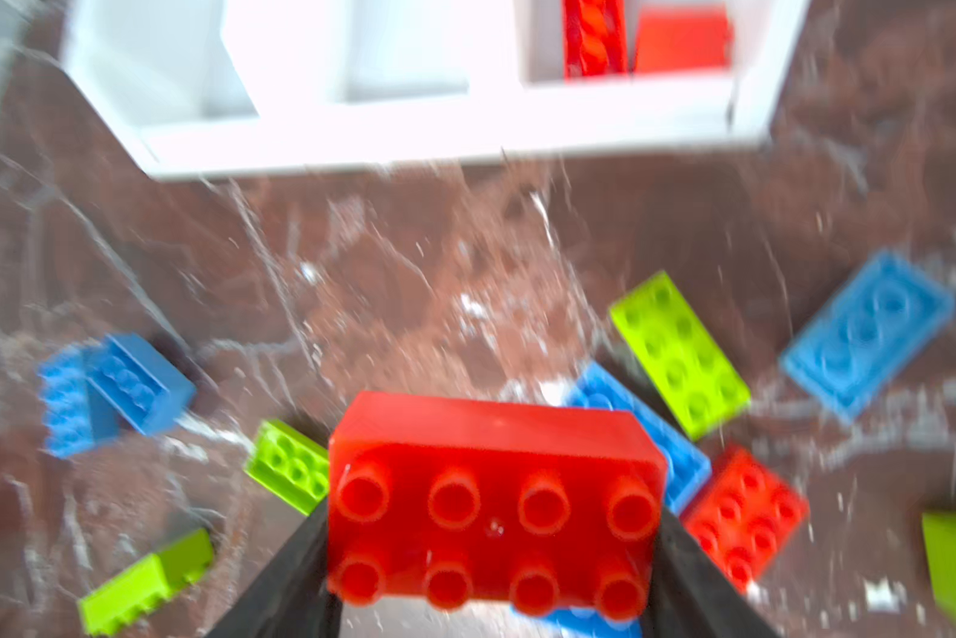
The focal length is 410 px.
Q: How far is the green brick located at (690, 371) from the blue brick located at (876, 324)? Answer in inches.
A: 3 inches
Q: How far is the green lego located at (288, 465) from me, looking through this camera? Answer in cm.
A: 24 centimeters
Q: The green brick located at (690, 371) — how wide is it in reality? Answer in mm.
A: 32 millimeters
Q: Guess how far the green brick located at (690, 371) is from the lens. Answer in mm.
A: 189 millimeters
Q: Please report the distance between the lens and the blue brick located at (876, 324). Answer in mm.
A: 180 millimeters
